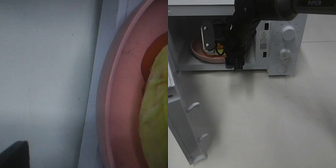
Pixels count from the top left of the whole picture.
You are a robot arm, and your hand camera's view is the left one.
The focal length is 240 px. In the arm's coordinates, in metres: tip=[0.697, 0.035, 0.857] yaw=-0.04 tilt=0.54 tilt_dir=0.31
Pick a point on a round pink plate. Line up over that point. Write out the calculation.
Round pink plate: at (123, 109)
Where the gripper would land: (38, 110)
Offset right in the image ≈ 0.047 m
Offset up in the image ≈ 0.009 m
Image right, in the arm's axes = (cos(yaw), sin(yaw)) = (cos(-0.04), sin(-0.04)) = (0.999, -0.040)
Image up, in the arm's axes = (-sin(yaw), cos(yaw)) = (0.040, 0.999)
Move = offset right × image right + offset up × image up = 0.047 × (0.999, -0.040) + 0.009 × (0.040, 0.999) = (0.047, 0.007) m
Target = tip + move = (0.697, 0.035) + (0.047, 0.007) = (0.744, 0.042) m
Length of the move = √(0.047² + 0.007²) = 0.048 m
Lined up already (within 0.02 m)? 0.048 ≥ 0.02, so no
